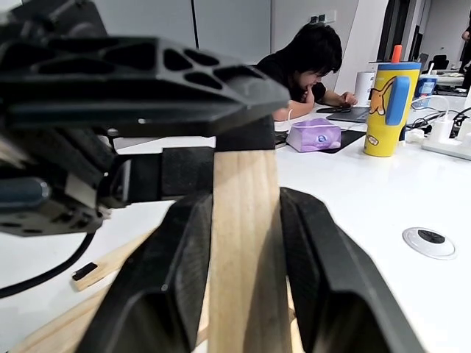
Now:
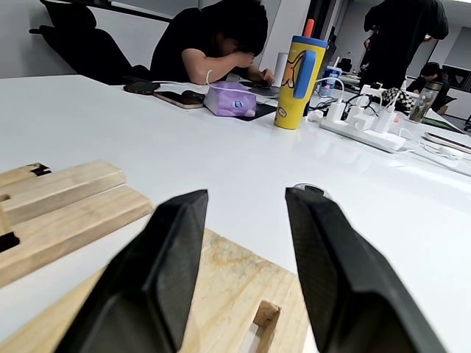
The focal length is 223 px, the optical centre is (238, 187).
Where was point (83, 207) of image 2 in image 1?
hidden
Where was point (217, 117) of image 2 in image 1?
[301, 153]
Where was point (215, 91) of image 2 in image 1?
[298, 130]
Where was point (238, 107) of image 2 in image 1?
[322, 141]
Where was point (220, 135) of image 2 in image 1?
[307, 174]
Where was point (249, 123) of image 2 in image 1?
[335, 156]
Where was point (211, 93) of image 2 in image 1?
[294, 132]
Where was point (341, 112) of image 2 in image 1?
[449, 131]
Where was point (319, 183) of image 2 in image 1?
[435, 226]
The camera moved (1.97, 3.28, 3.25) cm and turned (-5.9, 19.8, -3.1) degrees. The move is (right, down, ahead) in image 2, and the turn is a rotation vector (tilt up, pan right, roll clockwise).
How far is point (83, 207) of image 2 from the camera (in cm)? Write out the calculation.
Match in image 1: hidden, so can't triangulate
Estimated depth ≈ 20.8 cm
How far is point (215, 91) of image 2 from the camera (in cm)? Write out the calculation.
Match in image 1: (298, 130)
Lens distortion: small
With the camera's turn undone = (298, 130) rotated by (5.9, -19.8, 3.1) degrees = (224, 108)
Shift in y = 108 − 91 = 17 px
Pixels from centre = 108 − 187 = -79 px
Depth = (focal length × move down − pixels from centre × move ahead) / shift = (223 × 3.28 − (-79) × 3.25) / 17 = (731.44 − (-256.75)) / 17 = 988.19 / 17 = 58.1 cm
